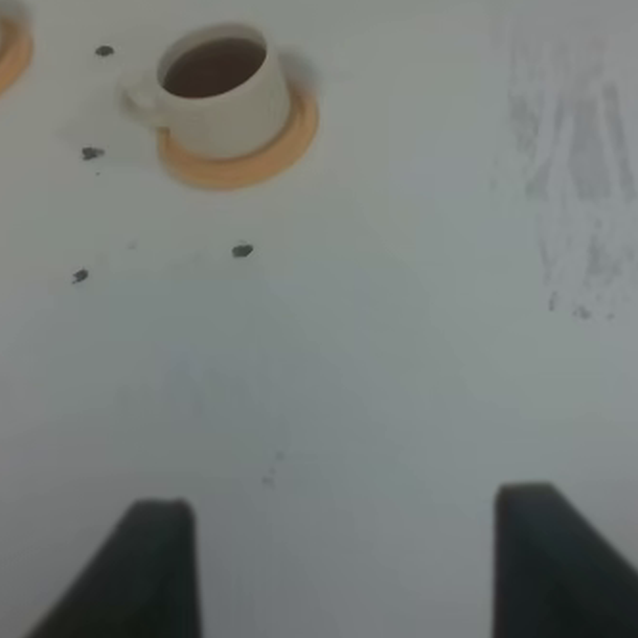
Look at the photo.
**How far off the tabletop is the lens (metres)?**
0.350 m

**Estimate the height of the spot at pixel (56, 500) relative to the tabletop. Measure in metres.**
0.000 m

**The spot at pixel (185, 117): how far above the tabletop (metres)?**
0.035 m

